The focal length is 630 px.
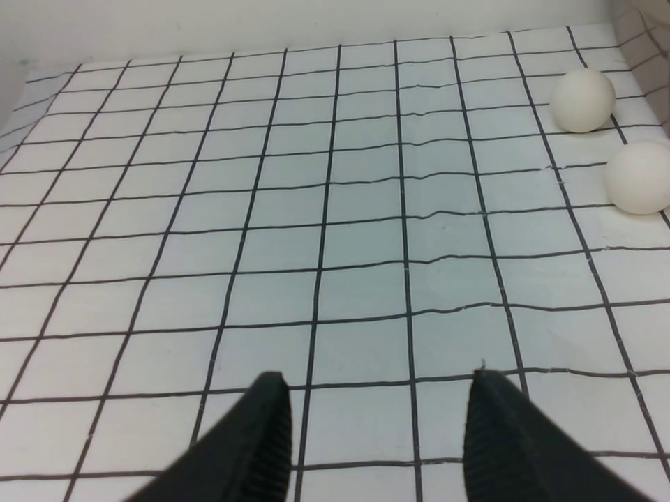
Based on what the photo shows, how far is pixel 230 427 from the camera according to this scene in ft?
0.303

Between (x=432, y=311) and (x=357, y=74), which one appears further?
(x=357, y=74)

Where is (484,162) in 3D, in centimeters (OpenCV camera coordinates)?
(9.3, -5.5, 39.1)

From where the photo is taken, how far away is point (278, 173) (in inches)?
16.06

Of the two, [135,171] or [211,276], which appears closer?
[211,276]

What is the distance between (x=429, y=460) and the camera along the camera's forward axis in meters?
0.249

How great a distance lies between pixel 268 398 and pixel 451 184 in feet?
0.969

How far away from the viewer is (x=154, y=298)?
337 millimetres

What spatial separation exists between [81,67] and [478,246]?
39.5cm

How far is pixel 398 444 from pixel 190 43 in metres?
0.409

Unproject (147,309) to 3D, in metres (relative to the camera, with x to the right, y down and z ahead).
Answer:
(-0.097, 0.031, 0.331)

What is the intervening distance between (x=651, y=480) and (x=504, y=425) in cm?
17.9

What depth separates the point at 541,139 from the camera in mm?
402

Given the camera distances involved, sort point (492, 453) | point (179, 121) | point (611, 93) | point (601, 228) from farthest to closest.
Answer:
point (179, 121)
point (611, 93)
point (601, 228)
point (492, 453)

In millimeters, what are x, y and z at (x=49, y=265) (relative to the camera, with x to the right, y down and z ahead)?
(-161, 9, 366)

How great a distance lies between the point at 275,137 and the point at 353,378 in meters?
0.214

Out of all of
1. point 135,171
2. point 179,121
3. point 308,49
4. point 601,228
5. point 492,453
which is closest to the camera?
point 492,453

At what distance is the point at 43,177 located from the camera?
1.426ft

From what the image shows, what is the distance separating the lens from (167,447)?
27.0cm

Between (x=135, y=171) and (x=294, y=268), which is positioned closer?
(x=294, y=268)

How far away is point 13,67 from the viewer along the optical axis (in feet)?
1.845

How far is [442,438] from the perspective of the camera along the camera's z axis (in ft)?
0.838

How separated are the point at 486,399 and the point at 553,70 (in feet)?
1.381
